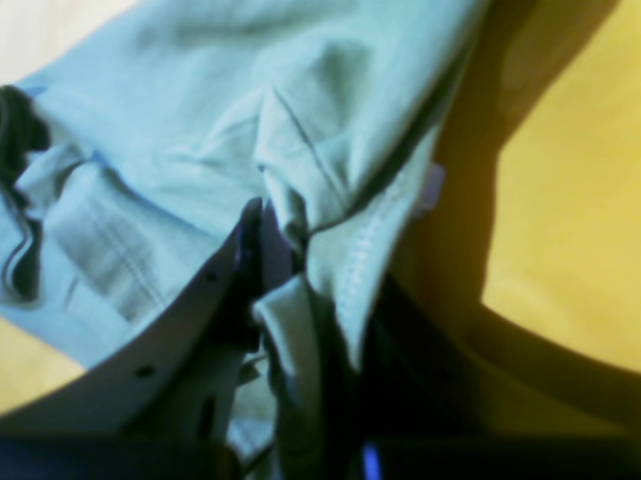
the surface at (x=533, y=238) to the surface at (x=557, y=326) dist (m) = 0.025
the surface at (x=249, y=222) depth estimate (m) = 0.105
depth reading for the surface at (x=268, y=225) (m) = 0.104
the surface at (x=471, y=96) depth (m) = 0.116
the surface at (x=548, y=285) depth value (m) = 0.106
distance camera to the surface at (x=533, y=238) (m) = 0.108
